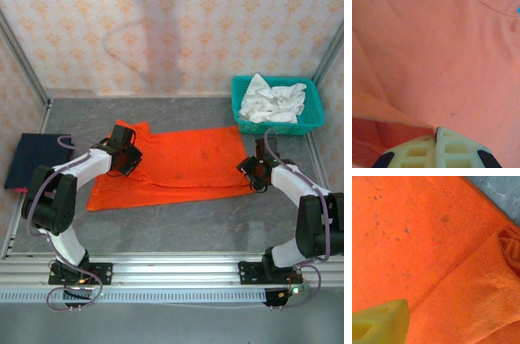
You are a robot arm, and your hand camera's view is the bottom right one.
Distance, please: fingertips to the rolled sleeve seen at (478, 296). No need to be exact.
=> 0.03m.
